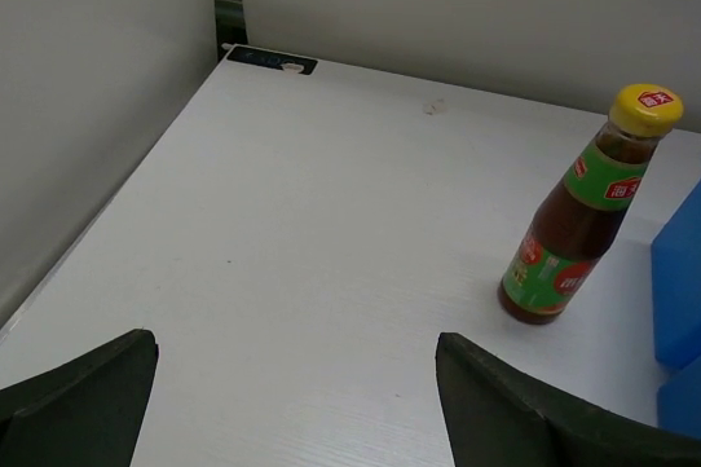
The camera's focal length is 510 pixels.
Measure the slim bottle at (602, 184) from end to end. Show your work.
Real size ≈ 18.9 cm
Endpoints: (514, 317), (666, 90)
Size in the image = √((666 - 514)² + (317 - 90)²) = 273 px
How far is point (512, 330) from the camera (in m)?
0.403
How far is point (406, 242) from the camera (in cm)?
45.6
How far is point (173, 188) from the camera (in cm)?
49.4
